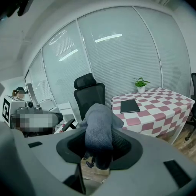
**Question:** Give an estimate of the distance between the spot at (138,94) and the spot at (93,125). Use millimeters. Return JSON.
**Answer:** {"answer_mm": 771}

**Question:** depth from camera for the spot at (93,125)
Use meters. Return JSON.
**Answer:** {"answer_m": 0.085}

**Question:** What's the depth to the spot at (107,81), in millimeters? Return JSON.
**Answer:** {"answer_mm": 849}

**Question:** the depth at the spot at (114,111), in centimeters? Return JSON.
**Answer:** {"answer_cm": 48.1}

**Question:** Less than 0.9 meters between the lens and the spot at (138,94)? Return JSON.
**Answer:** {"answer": true}

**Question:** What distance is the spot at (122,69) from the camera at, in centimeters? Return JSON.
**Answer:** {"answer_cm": 74.0}

